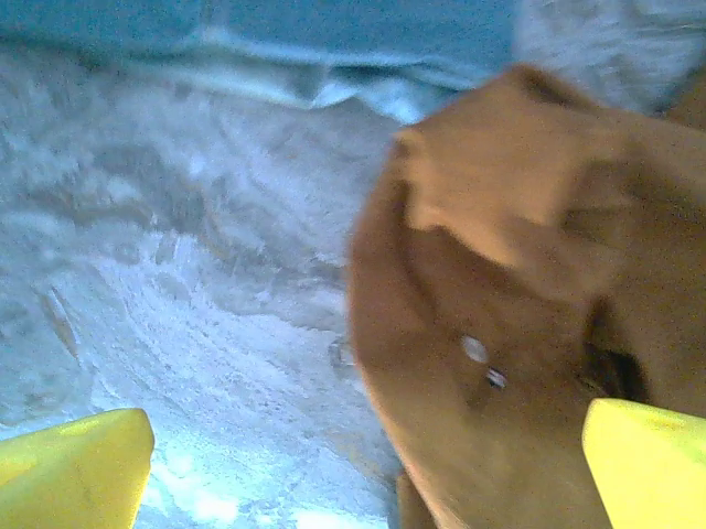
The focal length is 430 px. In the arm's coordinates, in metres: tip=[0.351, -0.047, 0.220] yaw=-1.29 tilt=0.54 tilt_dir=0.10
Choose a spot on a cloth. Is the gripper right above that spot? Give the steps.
Cloth: pixel (533, 223)
Spot straight below the gripper: (332, 341)
Gap right in the image ≈ 0.079 m
Gap up in the image ≈ 0.058 m
Image right, in the arm's axes = (cos(yaw), sin(yaw)) = (cos(-1.29), sin(-1.29)) = (0.277, -0.961)
Image up, in the arm's axes = (-sin(yaw), cos(yaw)) = (0.961, 0.277)
Move = gap right × image right + gap up × image up = 0.079 × (0.277, -0.961) + 0.058 × (0.961, 0.277) = (0.078, -0.060) m
New position = tip + move = (0.351, -0.047) + (0.078, -0.060) = (0.429, -0.107) m
Distance to move = √(0.078² + (-0.060)²) = 0.098 m
Lined up (within 0.02 m)? 0.098 ≥ 0.02, so no
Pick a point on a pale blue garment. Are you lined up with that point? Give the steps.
Pale blue garment: pixel (400, 55)
Spot straight below the gripper: (332, 341)
Gap right in the image ≈ 0.042 m
Gap up in the image ≈ 0.181 m
Image right, in the arm's axes = (cos(yaw), sin(yaw)) = (cos(-1.29), sin(-1.29)) = (0.277, -0.961)
Image up, in the arm's axes = (-sin(yaw), cos(yaw)) = (0.961, 0.277)
Move = gap right × image right + gap up × image up = 0.042 × (0.277, -0.961) + 0.181 × (0.961, 0.277) = (0.186, 0.010) m
New position = tip + move = (0.351, -0.047) + (0.186, 0.010) = (0.537, -0.037) m
Distance to move = √(0.186² + 0.010²) = 0.186 m
Lined up (within 0.02 m)? 0.186 ≥ 0.02, so no
